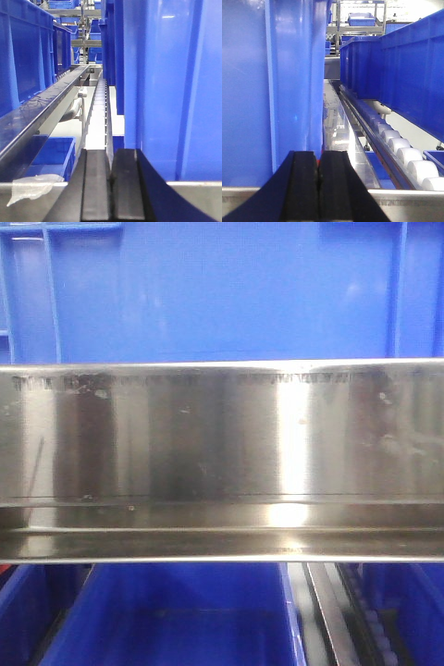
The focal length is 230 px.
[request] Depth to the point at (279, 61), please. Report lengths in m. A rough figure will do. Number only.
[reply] 0.17
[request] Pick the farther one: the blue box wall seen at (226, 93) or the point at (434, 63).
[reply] point at (434, 63)
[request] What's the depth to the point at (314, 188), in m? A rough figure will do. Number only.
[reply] 0.08
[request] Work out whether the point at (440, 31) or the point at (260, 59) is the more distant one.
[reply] point at (440, 31)
